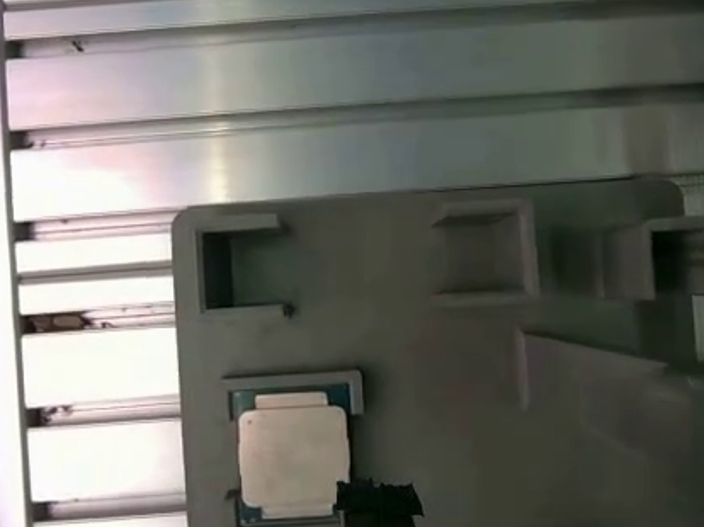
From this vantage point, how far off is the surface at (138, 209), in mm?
285 millimeters
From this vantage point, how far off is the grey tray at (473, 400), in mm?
283 millimeters
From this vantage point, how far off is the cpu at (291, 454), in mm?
265 millimeters
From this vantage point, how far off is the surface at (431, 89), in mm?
291 millimeters
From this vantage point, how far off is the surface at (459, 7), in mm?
293 millimeters
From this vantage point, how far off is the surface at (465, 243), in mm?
283 millimeters
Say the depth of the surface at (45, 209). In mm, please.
284 millimeters
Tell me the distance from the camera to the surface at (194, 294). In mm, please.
240 millimeters
